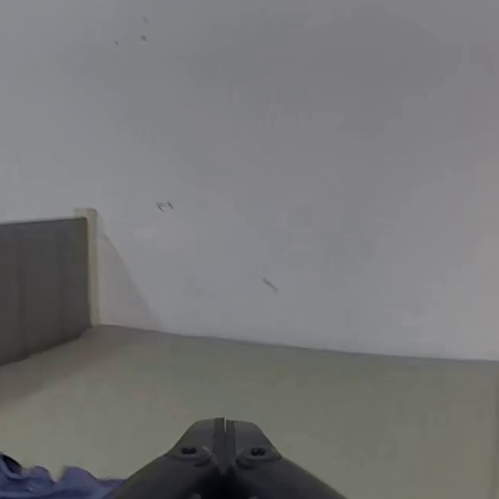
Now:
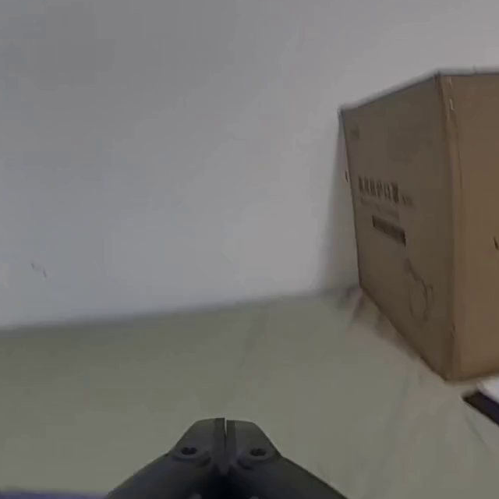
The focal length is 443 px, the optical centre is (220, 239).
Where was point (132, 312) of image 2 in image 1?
[360, 350]
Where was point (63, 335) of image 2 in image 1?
[288, 360]
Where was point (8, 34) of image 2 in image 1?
[278, 35]
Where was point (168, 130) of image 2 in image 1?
[439, 168]
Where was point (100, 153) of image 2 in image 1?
[363, 178]
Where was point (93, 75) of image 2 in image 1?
[368, 95]
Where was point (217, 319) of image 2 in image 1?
[456, 375]
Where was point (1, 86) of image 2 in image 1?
[264, 88]
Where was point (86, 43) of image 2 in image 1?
[364, 60]
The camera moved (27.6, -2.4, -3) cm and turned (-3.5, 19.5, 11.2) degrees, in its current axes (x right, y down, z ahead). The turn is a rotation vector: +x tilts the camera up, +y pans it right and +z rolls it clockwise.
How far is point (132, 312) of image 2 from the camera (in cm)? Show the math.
Same point in image 1: (360, 350)
Lens distortion: too large to triangulate
Depth ~ 127.0 cm
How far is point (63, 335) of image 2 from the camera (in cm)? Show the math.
Same point in image 1: (288, 360)
Lens distortion: too large to triangulate
Depth ~ 115.4 cm
